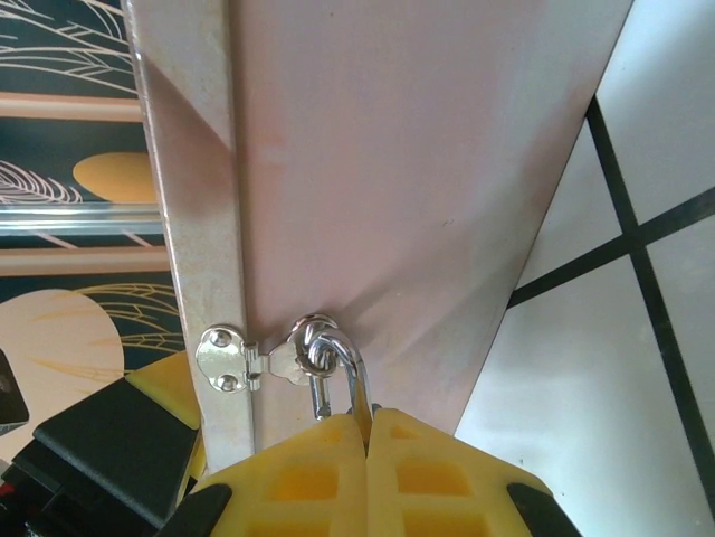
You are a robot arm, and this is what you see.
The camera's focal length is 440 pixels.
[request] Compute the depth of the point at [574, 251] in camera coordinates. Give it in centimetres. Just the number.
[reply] 9.8
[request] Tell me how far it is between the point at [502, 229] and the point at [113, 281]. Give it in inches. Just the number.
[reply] 29.5
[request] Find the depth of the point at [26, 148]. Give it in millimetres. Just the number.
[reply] 565
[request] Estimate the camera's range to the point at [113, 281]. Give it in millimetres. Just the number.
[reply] 716
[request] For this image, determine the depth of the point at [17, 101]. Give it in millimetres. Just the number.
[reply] 487
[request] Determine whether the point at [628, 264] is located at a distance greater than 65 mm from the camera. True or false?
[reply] true
